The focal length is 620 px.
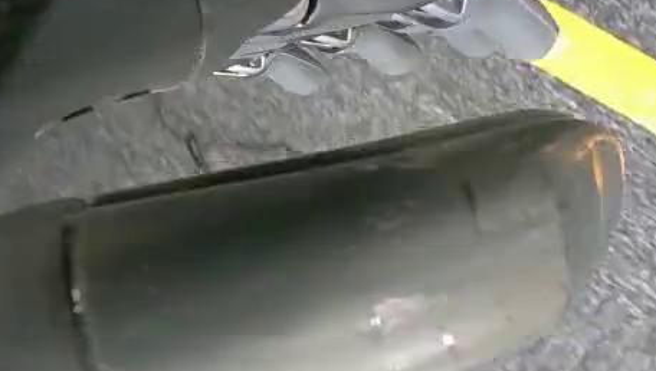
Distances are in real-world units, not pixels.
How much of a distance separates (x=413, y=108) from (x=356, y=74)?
0.073 m

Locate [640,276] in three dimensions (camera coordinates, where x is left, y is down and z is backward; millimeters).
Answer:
(-311, 91, -578)

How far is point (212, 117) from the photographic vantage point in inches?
29.99

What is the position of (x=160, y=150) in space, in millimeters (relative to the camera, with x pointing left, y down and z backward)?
(209, -44, -815)

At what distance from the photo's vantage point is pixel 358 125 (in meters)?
0.671

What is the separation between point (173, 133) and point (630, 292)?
564 mm

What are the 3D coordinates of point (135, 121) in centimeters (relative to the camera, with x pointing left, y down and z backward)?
(24.1, -8.1, -82.3)

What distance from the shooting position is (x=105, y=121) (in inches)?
33.39

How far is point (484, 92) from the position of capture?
602mm

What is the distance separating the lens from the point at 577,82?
0.562m

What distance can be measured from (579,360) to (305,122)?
395mm

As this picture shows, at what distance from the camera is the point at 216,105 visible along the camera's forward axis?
754 millimetres

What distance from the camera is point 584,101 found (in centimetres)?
56.2

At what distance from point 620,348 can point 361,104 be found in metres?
0.374

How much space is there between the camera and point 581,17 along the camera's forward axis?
547 millimetres

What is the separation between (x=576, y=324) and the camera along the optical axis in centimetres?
62.0
